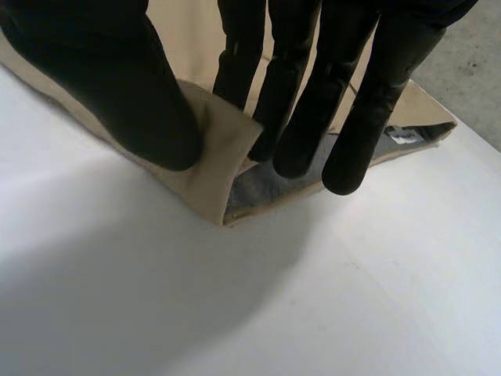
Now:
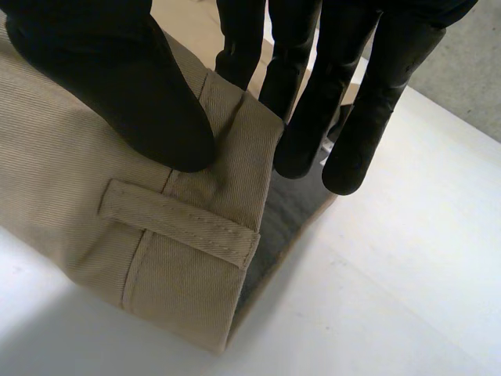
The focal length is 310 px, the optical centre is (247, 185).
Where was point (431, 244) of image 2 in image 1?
[468, 281]
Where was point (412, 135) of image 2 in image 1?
[464, 170]
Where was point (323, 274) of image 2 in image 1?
[331, 271]
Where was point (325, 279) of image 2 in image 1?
[332, 276]
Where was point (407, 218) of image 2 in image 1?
[443, 246]
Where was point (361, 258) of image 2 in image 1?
[379, 269]
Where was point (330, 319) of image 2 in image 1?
[328, 321]
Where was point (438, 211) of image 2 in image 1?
[482, 249]
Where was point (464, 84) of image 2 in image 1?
out of view
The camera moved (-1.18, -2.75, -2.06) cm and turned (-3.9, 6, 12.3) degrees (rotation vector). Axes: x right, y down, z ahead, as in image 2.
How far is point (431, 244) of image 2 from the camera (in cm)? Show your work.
In image 1: (468, 281)
Lens distortion: small
Corrected for the turn = (468, 281) rotated by (3.9, -6, -12.3) degrees = (432, 211)
Disparity in y = 211 - 244 = -33 px
Pixels from centre = 211 - 185 = 26 px
Depth = (focal length × move down - pixels from centre × move ahead) / disparity = (310 × (-2.75) - 26 × (-2.06)) / (-33) = (-852.5 - (-53.56)) / (-33) = -798.94 / (-33) = 24.2 cm
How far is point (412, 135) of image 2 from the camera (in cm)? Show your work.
In image 1: (464, 170)
Lens distortion: small
Corrected for the turn = (464, 170) rotated by (3.9, -6, -12.3) degrees = (411, 110)
Disparity in y = 110 - 135 = -25 px
Pixels from centre = 110 - 185 = -75 px
Depth = (focal length × move down - pixels from centre × move ahead) / disparity = (310 × (-2.75) - (-75) × (-2.06)) / (-25) = (-852.5 - 154.5) / (-25) = -1007 / (-25) = 40.3 cm
